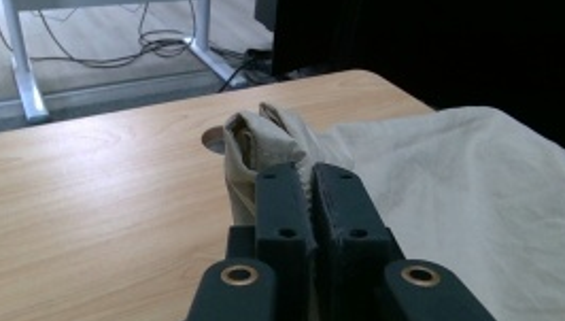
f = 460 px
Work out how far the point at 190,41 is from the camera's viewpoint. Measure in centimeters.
221.1 centimeters
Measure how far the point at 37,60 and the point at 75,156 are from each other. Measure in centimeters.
178.0 centimeters
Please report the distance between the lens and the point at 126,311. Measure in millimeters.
267 millimeters
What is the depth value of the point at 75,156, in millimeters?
382 millimeters
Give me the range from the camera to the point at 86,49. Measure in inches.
80.3 inches
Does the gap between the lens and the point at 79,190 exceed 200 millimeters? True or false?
true
